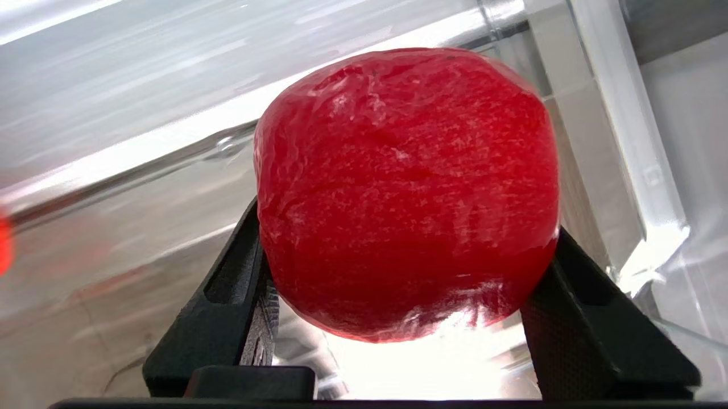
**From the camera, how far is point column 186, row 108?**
9.7 in

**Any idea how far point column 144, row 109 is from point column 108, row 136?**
1.2 in

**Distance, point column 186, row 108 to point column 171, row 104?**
0.4 in

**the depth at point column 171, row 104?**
9.7 in

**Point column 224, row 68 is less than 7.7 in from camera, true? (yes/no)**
No

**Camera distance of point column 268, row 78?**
9.9 in

